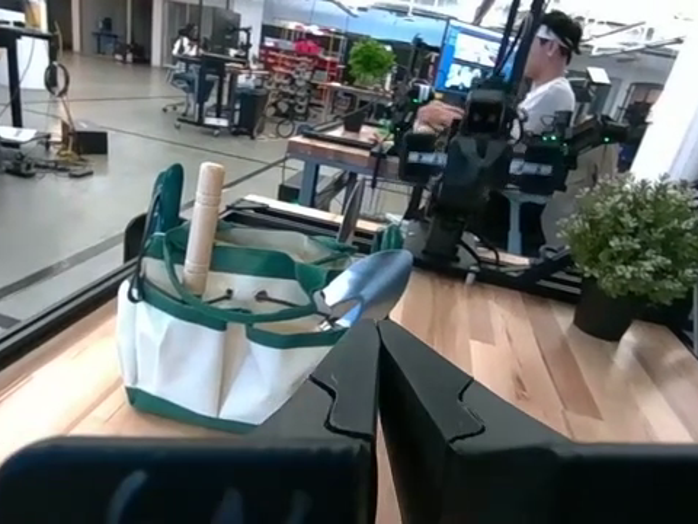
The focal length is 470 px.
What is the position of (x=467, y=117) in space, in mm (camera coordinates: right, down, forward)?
(149, -182, 601)

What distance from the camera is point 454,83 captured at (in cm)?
265.1

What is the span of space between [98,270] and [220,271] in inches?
89.85

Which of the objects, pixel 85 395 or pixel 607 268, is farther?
pixel 607 268

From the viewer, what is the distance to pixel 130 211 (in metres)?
3.14

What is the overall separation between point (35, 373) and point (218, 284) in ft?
0.60

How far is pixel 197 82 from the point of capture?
5.23 meters

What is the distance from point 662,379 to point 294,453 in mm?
678

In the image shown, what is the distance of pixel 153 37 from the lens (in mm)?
5314

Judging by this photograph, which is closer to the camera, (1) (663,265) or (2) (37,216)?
(1) (663,265)

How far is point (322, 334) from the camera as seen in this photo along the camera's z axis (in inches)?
13.74

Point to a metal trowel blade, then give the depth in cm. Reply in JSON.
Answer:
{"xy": [367, 286], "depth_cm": 36.0}

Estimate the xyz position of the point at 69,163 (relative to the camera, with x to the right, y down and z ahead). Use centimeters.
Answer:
(-223.9, -78.6, 366.3)

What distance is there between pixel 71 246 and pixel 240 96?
10.634 ft

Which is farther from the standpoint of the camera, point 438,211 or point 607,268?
point 438,211

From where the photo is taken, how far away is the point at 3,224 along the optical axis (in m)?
2.59

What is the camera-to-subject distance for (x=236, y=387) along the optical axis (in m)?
0.35

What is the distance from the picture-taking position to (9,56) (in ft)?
11.18
